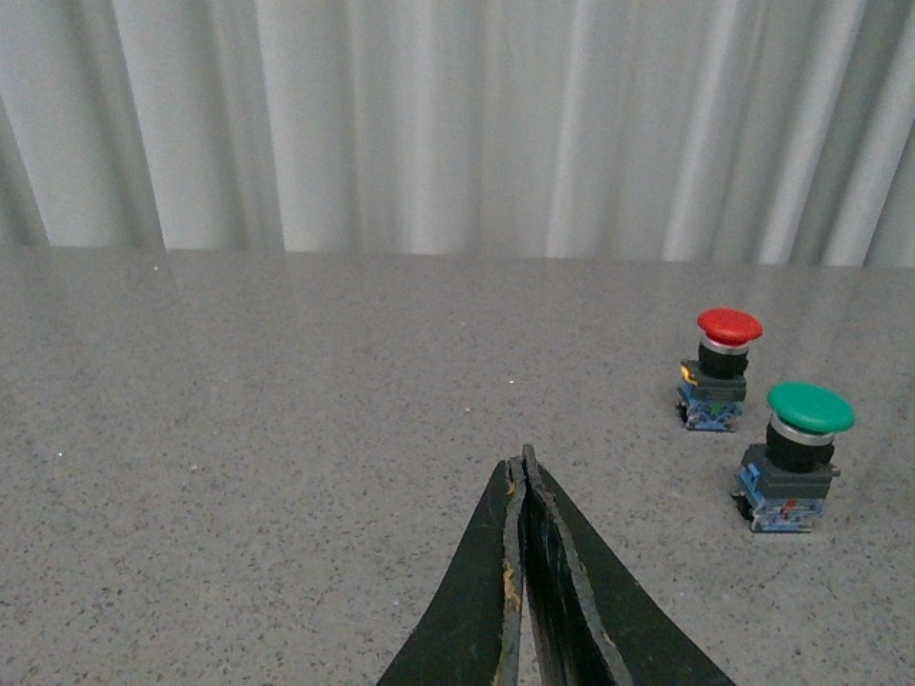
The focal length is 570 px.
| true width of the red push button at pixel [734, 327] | 0.035m |
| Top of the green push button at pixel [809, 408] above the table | 0.076m |
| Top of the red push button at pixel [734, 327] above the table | 0.076m |
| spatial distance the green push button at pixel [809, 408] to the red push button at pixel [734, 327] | 0.087m |
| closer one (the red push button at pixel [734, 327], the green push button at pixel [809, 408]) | The green push button |
